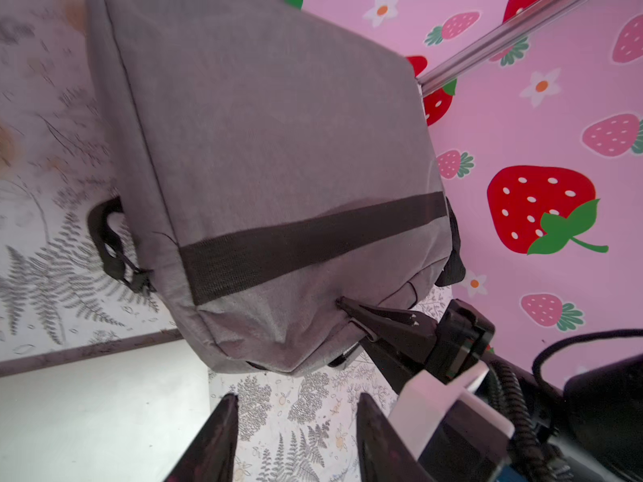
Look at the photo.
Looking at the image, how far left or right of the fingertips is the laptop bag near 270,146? 25 mm to the left
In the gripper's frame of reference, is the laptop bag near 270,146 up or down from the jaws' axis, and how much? 58 mm up
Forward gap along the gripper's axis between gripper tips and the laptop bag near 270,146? about 167 mm
